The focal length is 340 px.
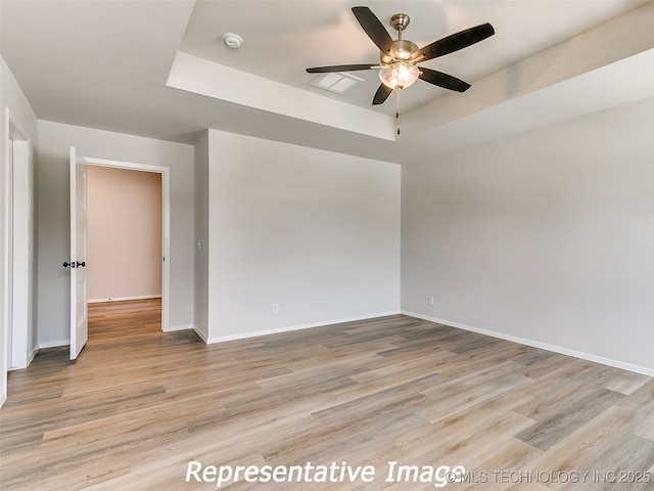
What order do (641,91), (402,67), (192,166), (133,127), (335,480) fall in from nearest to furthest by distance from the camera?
(335,480) → (402,67) → (641,91) → (133,127) → (192,166)

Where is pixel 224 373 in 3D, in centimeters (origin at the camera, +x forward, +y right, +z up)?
(303, -92, -115)

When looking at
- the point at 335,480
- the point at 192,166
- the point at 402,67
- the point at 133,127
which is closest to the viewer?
the point at 335,480

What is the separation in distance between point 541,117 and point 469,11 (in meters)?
1.67

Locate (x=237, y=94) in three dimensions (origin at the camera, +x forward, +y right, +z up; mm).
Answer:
(3121, -825, 1390)

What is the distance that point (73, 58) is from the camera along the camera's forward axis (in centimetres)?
239

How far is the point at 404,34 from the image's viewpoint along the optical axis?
257cm

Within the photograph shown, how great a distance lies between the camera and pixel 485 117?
11.4 ft

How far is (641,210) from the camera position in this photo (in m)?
3.07

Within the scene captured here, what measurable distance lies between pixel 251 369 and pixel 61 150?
3267 millimetres

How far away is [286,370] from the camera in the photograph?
3.11 meters

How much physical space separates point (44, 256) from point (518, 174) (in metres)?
5.47

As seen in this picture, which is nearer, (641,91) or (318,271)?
(641,91)

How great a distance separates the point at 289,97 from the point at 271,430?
2.96 m

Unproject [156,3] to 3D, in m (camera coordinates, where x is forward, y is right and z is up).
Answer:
(1.86, -0.93, 1.33)

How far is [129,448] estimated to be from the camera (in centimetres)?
195

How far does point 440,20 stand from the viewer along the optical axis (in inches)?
95.0

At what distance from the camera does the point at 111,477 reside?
1715 mm

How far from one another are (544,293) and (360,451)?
2924 mm

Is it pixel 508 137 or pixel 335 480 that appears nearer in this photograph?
pixel 335 480

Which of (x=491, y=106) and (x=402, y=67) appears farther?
(x=491, y=106)

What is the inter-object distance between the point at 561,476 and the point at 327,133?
11.7ft

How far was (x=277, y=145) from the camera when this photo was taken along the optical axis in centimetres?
435
